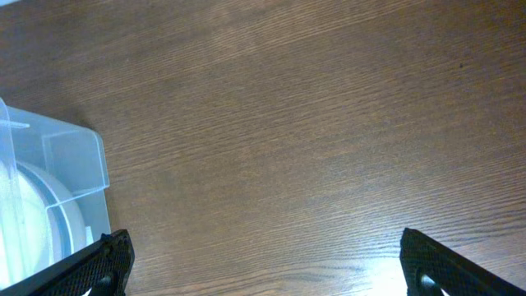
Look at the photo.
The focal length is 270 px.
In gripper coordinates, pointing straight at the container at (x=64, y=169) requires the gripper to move down.
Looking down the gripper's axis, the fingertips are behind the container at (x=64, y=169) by 211 millimeters.
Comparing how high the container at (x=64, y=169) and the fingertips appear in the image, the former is higher.
